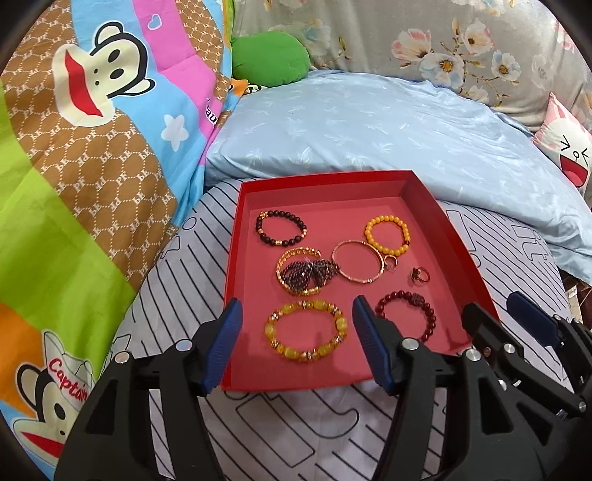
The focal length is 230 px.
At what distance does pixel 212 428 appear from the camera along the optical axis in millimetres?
142

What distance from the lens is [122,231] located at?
0.220 meters

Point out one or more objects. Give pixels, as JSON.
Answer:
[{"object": "gold bangle", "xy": [358, 266]}, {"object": "orange bead bracelet", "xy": [387, 236]}, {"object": "dark bead bracelet", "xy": [281, 228]}, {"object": "gold chain bracelet", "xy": [300, 255]}, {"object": "small ring", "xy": [420, 276]}, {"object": "purple bead strand", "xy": [307, 274]}]

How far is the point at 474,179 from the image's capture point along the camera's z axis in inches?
11.84

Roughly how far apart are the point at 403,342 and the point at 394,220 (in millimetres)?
237

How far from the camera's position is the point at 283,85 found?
2.364 ft

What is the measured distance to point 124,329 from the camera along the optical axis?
0.203m

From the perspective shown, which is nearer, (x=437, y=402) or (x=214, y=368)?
(x=214, y=368)

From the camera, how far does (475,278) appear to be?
17.3 centimetres

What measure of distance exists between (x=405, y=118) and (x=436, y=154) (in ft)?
0.573

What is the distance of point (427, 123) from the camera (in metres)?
0.450

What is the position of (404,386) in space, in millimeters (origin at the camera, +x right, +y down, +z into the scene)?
(35, 47, 57)

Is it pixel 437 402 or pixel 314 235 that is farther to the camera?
pixel 314 235

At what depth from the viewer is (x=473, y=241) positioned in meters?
0.253

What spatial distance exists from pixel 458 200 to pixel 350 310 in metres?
0.263

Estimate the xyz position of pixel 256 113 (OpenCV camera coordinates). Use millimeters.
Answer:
(-94, -308, 485)

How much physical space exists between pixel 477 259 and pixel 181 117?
1.625ft
